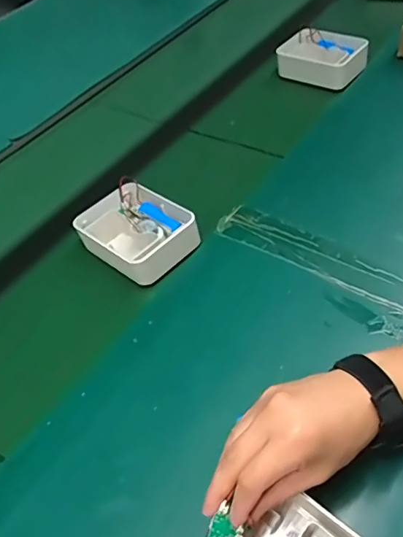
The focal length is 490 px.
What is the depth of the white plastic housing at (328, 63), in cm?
81.6
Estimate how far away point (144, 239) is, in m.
0.576
